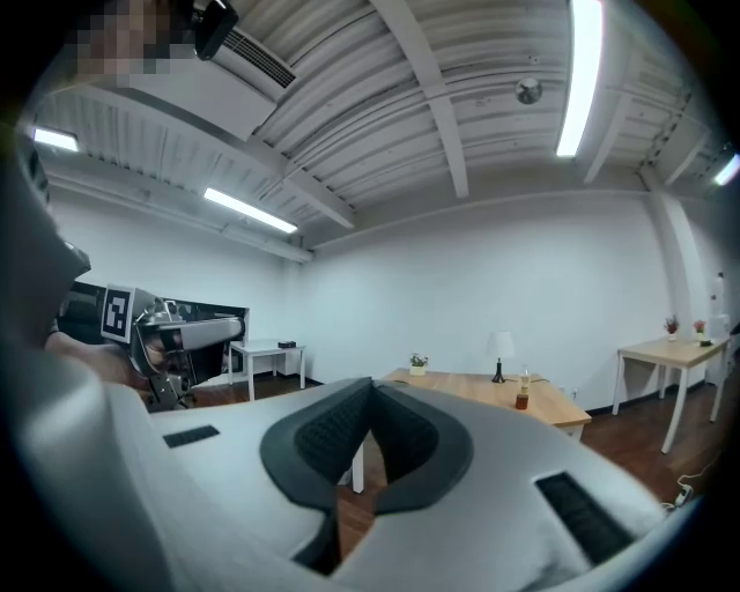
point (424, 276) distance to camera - 203.7 cm
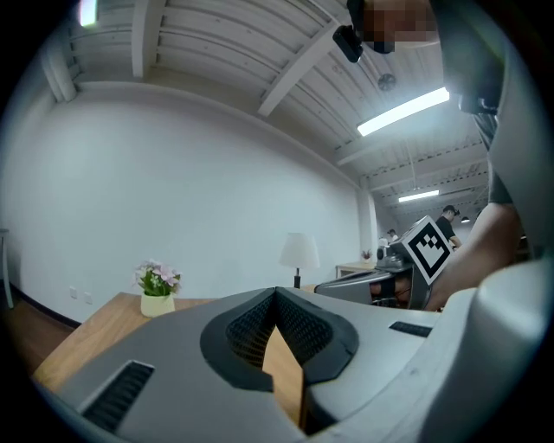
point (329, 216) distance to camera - 200.6 cm
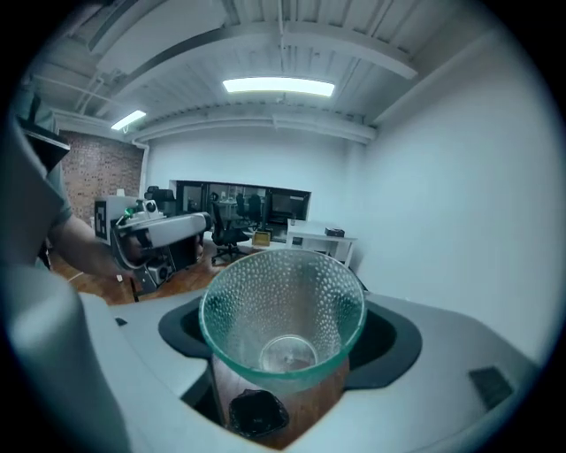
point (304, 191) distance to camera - 267.7 cm
